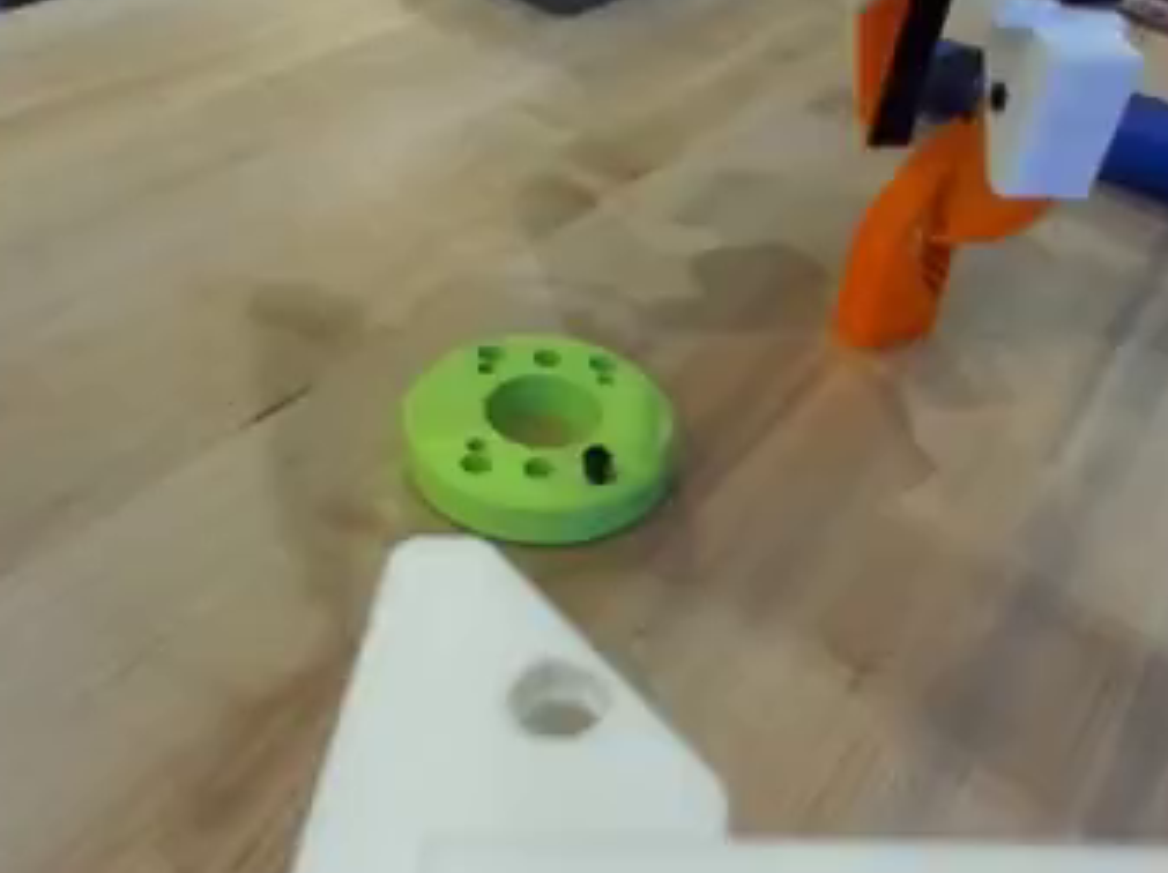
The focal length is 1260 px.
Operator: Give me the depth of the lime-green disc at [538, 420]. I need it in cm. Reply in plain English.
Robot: It's about 42.8 centimetres away.
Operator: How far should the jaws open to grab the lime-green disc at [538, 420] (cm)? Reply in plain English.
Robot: 8.4 centimetres or so.
